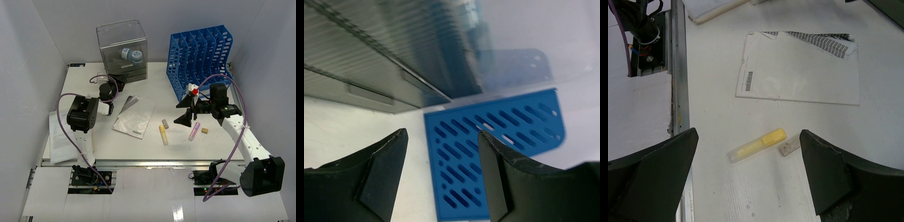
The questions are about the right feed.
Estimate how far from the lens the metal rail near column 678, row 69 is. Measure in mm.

About 467 millimetres from the camera.

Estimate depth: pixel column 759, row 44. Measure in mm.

Around 443 millimetres.

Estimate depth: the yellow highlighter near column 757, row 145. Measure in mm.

Roughly 346 millimetres.

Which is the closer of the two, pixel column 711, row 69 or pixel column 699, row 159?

Pixel column 699, row 159, it seems.

